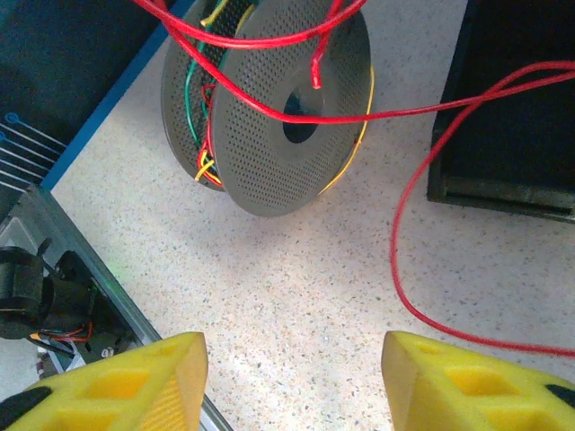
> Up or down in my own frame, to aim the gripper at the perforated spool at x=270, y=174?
Down.
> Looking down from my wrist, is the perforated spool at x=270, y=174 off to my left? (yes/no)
Yes.
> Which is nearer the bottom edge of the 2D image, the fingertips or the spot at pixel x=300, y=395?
The spot at pixel x=300, y=395.
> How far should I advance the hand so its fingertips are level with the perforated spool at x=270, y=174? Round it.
0.22 m.
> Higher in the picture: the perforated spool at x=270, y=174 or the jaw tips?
The perforated spool at x=270, y=174.
